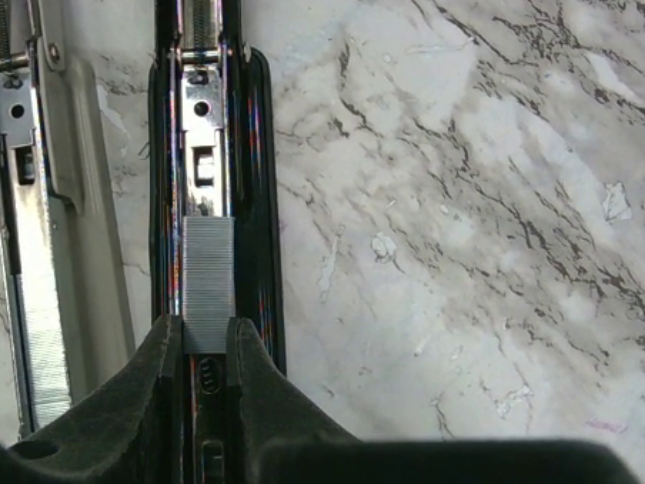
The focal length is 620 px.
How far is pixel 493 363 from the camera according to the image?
192 millimetres

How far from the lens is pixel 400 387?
7.52 inches

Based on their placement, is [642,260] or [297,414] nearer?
[297,414]

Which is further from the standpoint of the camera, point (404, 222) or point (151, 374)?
point (404, 222)

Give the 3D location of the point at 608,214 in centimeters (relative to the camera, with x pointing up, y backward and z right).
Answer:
(0.8, -19.5, 8.3)

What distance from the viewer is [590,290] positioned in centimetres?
19.4

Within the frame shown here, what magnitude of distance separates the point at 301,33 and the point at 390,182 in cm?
5.4

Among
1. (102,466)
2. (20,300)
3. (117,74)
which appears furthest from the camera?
(117,74)

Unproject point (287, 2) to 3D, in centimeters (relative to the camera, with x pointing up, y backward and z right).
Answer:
(7.5, -19.5, -1.2)

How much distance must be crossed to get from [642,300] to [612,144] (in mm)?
46

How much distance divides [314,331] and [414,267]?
0.036 meters

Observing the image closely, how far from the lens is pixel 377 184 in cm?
19.3

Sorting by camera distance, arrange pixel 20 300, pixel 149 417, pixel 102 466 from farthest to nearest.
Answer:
pixel 20 300, pixel 149 417, pixel 102 466

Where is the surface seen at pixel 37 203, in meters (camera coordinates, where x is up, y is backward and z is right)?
(0.011, -0.164, -0.080)

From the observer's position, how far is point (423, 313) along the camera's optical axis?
0.192m

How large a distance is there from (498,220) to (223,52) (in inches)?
3.74

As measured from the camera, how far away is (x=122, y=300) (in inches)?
7.27

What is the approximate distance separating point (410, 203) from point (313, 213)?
0.096 feet

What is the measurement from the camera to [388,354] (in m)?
0.191

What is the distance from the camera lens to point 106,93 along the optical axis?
0.627ft

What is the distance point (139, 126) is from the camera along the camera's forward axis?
19.1 centimetres

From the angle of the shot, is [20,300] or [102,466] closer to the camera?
[102,466]

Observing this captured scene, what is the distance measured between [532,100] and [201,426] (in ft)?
0.443
